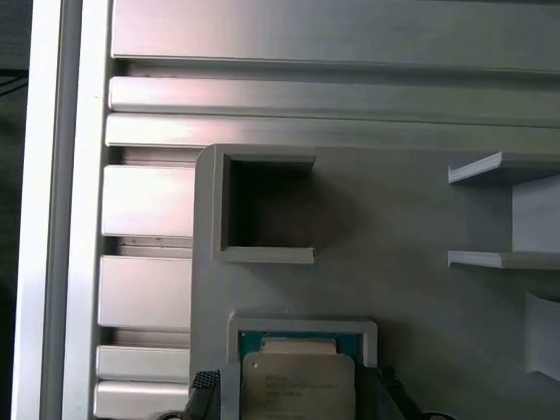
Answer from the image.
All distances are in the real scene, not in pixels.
Going straight from the spot at column 406, row 98 to the spot at column 536, row 50 covers 6.3cm.
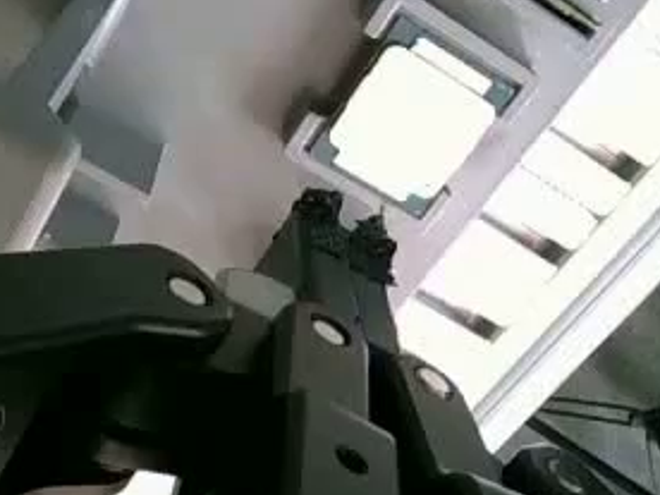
Going straight from the spot at column 302, row 350 to the spot at column 290, row 135 covers 22.3cm.
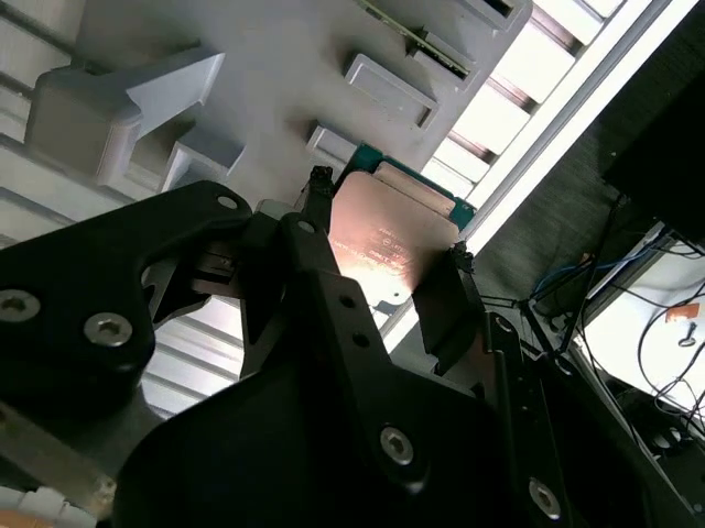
Going straight from the spot at column 117, row 156 to the spot at column 594, row 172 covers 129.1cm.
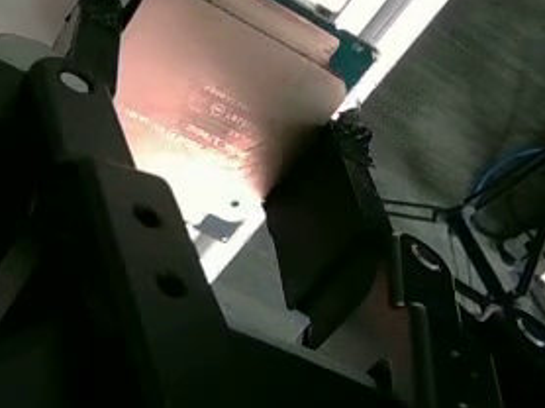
Going straight from the spot at column 544, row 77 to the spot at column 381, row 99 covers 27.0cm.
